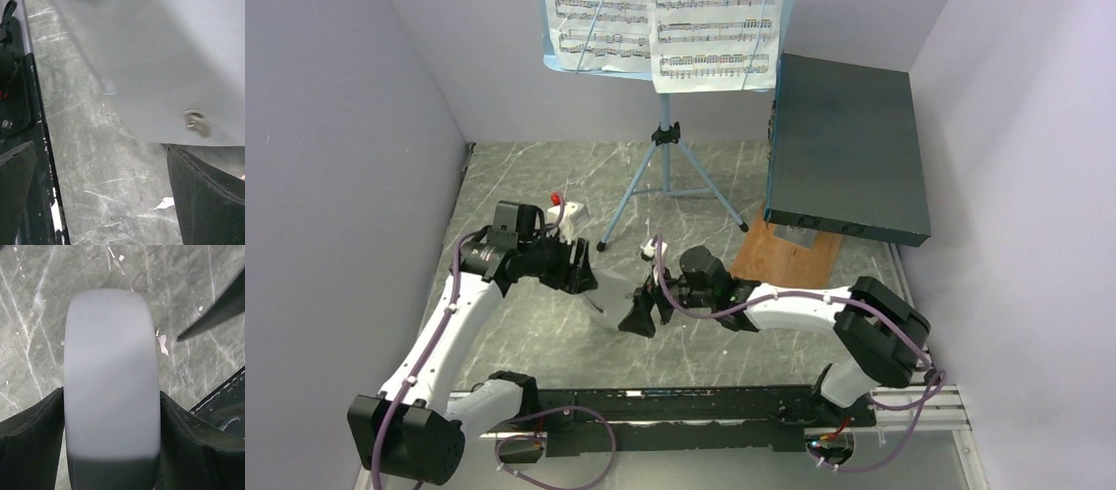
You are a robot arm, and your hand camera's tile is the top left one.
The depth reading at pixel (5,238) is 10.7 cm.
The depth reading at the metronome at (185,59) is 13.7 cm.
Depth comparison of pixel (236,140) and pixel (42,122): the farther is pixel (42,122).
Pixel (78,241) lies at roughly 26.5 cm from the camera.
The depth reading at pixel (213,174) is 9.7 cm.
